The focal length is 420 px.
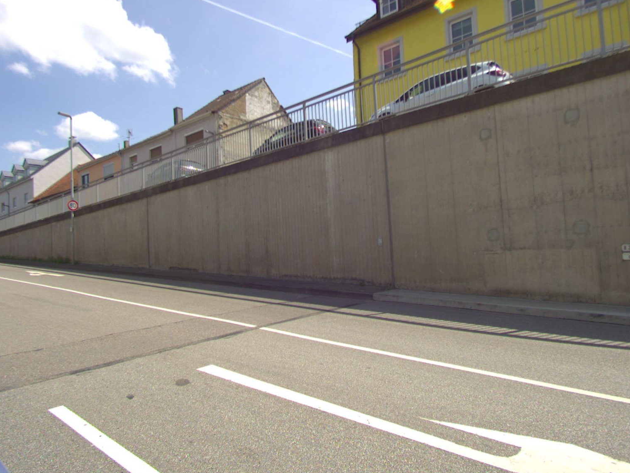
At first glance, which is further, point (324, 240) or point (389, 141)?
point (324, 240)

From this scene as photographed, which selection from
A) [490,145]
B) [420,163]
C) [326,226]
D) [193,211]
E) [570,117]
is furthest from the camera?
[193,211]

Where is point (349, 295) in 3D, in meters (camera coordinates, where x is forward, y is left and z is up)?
(10.01, -0.81, -1.38)

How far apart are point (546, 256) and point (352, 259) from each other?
454cm

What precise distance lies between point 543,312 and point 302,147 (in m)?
7.56

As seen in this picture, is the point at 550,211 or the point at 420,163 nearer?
the point at 550,211

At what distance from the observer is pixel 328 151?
11784 millimetres

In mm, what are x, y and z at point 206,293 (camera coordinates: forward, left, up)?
(11145, 2932, -1495)

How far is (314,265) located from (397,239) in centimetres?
274

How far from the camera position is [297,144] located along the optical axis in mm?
12444

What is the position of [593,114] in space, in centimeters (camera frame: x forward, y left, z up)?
(806, -525, 224)

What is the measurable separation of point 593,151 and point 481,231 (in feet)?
8.11

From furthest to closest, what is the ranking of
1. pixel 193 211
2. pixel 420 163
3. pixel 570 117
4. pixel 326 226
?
pixel 193 211 → pixel 326 226 → pixel 420 163 → pixel 570 117

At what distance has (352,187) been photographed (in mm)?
11295

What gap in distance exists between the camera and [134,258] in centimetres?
1881

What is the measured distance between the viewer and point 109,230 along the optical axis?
67.3ft

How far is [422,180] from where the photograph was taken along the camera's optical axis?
33.0 ft

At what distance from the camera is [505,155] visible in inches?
351

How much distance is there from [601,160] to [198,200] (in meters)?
12.5

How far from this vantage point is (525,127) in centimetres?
873

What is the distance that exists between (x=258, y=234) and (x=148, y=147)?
76.1 ft

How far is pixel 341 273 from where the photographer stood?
11.5 m
